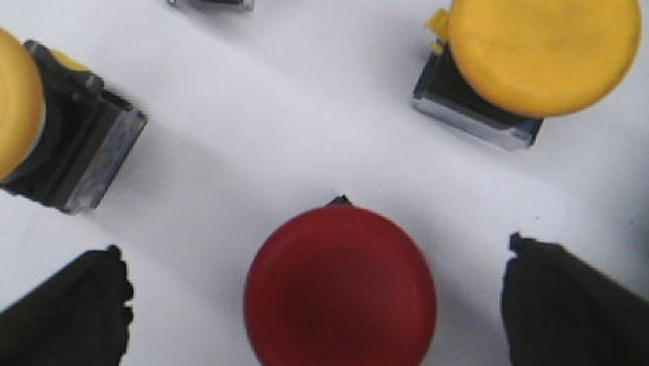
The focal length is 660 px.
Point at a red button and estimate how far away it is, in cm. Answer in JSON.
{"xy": [342, 295], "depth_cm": 13.1}
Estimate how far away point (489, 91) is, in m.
0.136
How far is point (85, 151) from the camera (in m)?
0.181
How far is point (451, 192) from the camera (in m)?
0.206
